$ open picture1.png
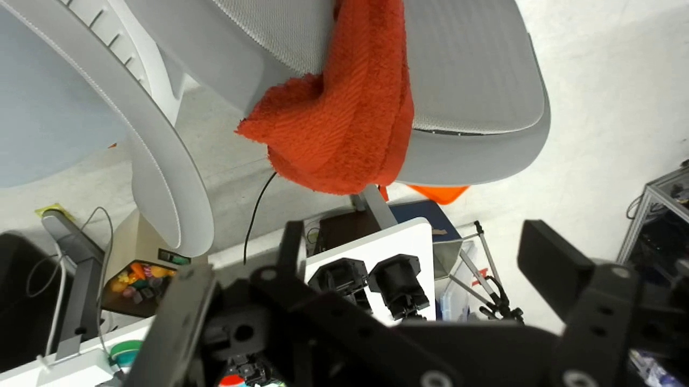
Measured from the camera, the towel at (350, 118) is 28 cm away.
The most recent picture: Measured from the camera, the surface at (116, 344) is 91 cm away.
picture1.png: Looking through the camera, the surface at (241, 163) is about 142 cm away.
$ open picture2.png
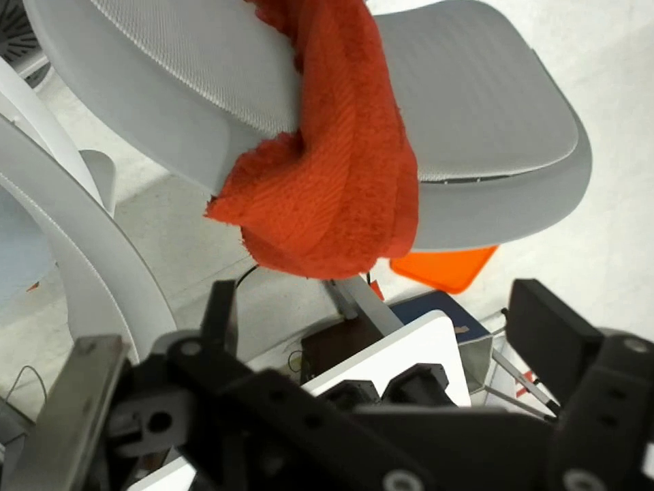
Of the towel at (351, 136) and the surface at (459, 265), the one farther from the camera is the surface at (459, 265).
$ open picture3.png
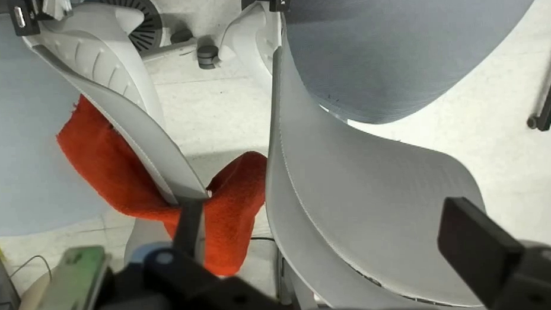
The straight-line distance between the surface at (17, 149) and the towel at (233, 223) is 60 cm.
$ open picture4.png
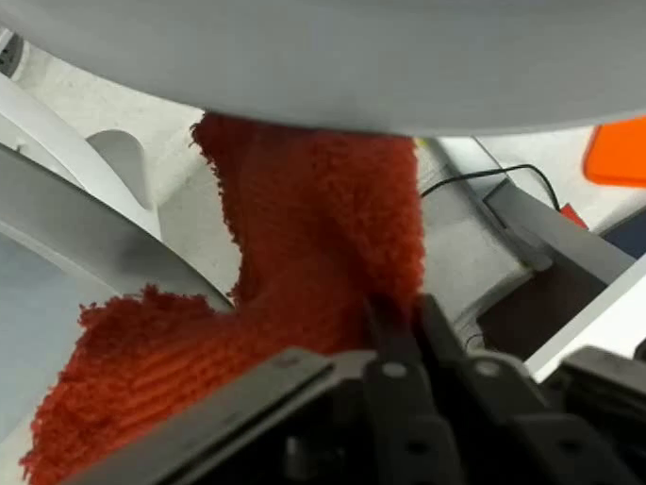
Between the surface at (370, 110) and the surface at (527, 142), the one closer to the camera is the surface at (370, 110).
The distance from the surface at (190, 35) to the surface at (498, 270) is 144 cm.
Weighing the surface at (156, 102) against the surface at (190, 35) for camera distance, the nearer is the surface at (190, 35).
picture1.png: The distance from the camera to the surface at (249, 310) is 11 cm.
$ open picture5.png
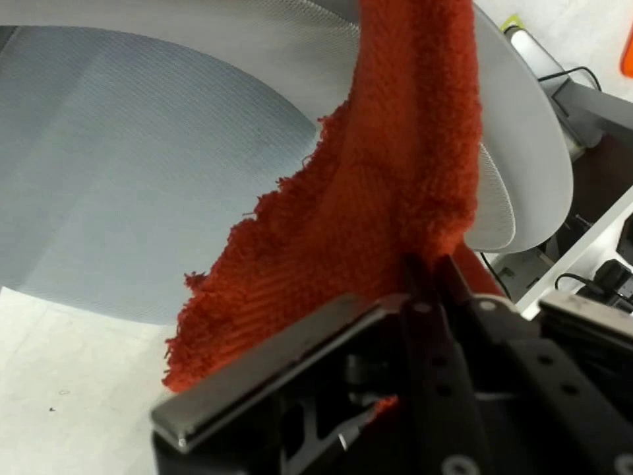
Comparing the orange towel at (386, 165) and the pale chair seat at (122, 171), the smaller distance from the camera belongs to the orange towel.
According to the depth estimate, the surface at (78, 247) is 73 cm from the camera.
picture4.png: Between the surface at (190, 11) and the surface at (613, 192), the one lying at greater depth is the surface at (613, 192).
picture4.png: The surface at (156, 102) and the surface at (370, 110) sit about 102 cm from each other.
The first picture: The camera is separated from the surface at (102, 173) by 131 cm.
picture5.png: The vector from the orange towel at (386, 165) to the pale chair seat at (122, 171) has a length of 60 cm.
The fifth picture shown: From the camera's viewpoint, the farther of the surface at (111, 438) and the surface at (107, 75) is the surface at (111, 438).
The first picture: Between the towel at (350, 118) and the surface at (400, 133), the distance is 7 cm.
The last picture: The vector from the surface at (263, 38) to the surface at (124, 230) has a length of 50 cm.
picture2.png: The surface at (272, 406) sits 9 cm from the camera.
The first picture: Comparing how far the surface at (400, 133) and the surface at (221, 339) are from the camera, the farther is the surface at (400, 133).
